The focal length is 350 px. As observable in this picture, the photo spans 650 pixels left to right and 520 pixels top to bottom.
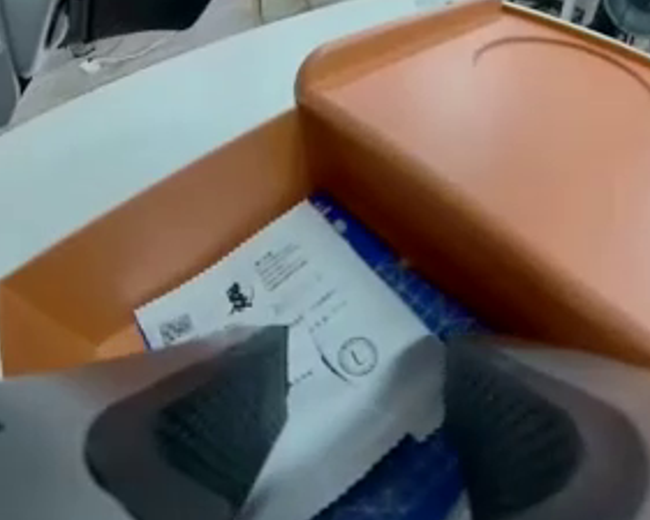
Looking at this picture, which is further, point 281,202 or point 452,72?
point 281,202

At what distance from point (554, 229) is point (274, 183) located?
0.098 meters

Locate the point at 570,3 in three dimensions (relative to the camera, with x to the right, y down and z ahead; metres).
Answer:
(1.170, -1.158, 1.104)

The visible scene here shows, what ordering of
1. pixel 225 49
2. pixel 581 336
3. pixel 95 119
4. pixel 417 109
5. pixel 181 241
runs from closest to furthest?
pixel 581 336
pixel 417 109
pixel 181 241
pixel 95 119
pixel 225 49

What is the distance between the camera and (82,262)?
0.348ft

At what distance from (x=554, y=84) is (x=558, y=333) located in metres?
0.093

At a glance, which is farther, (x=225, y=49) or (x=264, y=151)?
(x=225, y=49)

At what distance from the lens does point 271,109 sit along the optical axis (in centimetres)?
23.2

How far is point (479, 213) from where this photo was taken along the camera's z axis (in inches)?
3.17

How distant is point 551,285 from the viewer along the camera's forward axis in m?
0.072

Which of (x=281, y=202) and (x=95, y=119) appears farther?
(x=95, y=119)

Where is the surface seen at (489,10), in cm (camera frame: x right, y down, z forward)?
(8.4, -12.4, 13.4)

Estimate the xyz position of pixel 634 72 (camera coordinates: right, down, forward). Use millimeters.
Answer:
(136, -74, 102)

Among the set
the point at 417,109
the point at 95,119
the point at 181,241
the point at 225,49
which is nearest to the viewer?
the point at 417,109

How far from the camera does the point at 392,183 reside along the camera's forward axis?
0.102 meters

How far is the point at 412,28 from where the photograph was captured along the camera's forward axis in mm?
118

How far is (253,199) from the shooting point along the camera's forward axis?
0.132m

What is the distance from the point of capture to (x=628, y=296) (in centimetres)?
6.3

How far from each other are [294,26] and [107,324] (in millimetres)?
327

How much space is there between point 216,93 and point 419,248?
0.722ft

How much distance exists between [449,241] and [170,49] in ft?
8.841

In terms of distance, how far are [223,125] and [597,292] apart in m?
0.229

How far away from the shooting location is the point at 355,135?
0.102m
